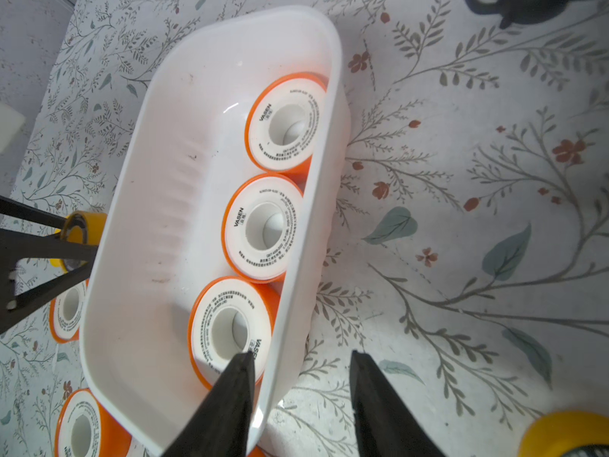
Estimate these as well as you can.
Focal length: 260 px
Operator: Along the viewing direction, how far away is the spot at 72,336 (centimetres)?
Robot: 26 centimetres.
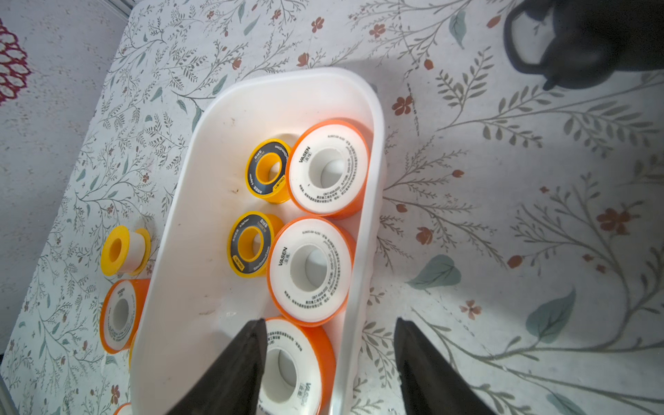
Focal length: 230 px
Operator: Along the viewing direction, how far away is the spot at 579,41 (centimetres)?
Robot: 14 centimetres.
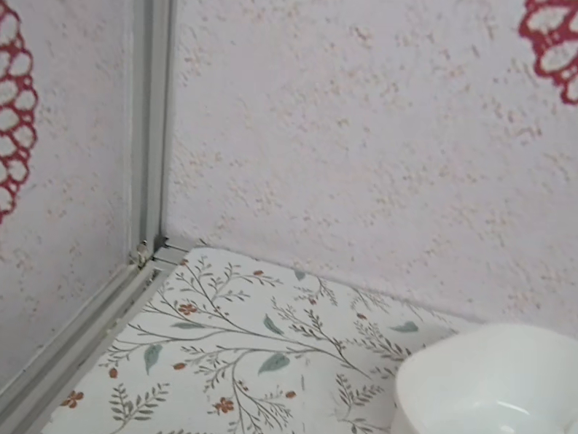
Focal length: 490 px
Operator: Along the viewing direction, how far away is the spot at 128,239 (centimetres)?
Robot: 50 centimetres.
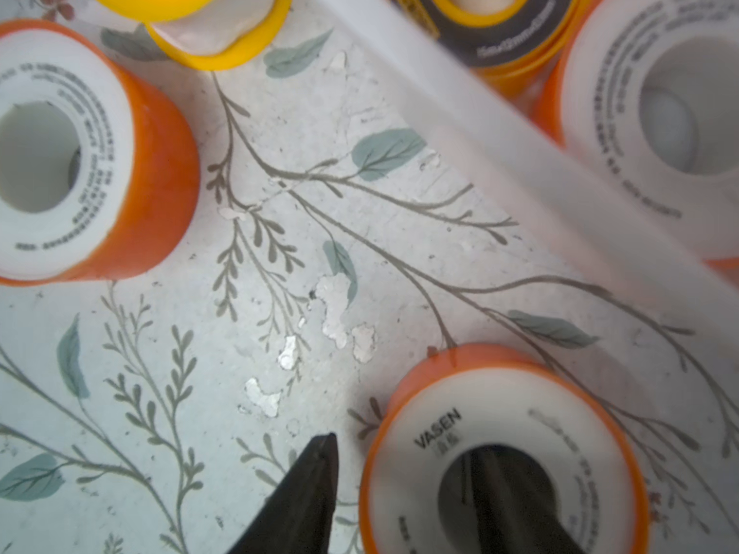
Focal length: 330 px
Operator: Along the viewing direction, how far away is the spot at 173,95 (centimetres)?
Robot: 12 centimetres.
